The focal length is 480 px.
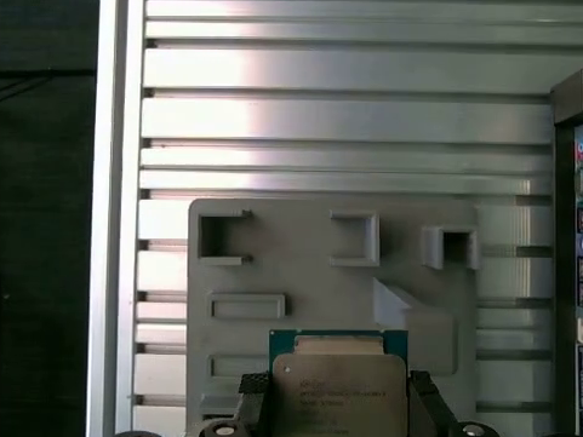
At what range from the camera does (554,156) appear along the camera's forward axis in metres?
0.349

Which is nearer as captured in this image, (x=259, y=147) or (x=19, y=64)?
(x=259, y=147)

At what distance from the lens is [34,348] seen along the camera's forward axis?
1.234 metres

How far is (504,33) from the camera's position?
365 mm

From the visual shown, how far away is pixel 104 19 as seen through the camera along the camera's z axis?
0.381 meters

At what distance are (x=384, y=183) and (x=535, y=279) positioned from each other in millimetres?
137

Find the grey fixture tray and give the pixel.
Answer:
[289,242]

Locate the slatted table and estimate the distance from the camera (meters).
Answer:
(289, 68), 0.374 meters

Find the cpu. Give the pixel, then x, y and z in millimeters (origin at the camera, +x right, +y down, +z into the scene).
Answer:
(335, 410), at (14, 61, 152)

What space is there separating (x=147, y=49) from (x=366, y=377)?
32.7cm

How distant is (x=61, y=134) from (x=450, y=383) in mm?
1189

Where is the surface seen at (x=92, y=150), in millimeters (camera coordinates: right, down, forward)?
(-508, -174, 1242)

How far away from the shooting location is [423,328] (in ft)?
0.733

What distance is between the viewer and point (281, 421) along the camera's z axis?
153 millimetres

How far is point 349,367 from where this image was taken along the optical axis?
152mm

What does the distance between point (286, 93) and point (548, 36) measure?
21.0cm

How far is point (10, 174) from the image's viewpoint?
1252mm

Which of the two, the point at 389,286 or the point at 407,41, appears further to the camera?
the point at 407,41

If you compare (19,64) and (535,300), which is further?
(19,64)

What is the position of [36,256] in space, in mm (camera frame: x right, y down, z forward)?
(-645, 95, 1240)
